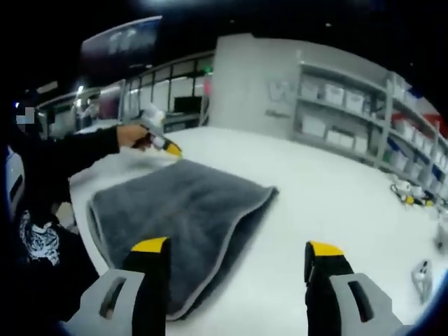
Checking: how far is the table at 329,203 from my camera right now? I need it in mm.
about 341 millimetres
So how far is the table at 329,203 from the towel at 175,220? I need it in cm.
about 37.7 centimetres
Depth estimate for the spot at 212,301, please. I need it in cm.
about 13.0 centimetres
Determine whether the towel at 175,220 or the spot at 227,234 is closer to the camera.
the spot at 227,234
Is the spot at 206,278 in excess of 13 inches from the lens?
no
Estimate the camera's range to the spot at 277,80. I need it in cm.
about 228.4 centimetres
